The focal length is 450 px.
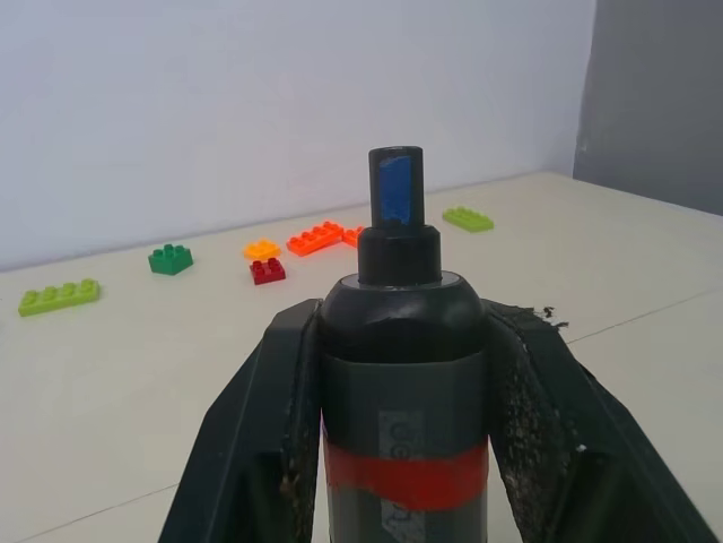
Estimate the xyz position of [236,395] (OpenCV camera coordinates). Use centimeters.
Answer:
(-1.8, 1.8, 6.7)

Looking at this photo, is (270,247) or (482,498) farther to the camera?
(270,247)

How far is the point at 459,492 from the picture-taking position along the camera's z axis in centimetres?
8.3

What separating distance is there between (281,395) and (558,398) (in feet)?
0.130

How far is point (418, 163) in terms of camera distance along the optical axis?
8.0 cm

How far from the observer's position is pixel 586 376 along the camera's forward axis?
0.216 ft

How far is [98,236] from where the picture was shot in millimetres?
532

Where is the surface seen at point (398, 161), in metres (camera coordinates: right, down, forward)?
(0.007, -0.020, 0.079)

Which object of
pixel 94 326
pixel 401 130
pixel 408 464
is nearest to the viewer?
pixel 408 464

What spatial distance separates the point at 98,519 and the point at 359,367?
0.207m

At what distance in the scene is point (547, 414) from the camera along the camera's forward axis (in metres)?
0.063

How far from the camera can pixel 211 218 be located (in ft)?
1.882

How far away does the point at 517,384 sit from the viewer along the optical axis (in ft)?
0.234

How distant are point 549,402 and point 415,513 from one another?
3.6cm

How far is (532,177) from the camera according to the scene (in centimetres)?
75.1

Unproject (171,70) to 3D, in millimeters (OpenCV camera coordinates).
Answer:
(-210, -228, 495)

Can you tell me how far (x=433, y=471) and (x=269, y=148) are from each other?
0.541 meters

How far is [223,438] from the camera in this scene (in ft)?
0.203

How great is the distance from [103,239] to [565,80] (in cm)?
73.0

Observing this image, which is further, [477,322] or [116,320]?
[116,320]

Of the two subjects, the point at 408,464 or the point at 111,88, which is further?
the point at 111,88

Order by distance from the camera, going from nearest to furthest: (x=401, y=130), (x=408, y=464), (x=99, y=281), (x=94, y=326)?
1. (x=408, y=464)
2. (x=94, y=326)
3. (x=99, y=281)
4. (x=401, y=130)

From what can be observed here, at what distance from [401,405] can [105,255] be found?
0.549 metres
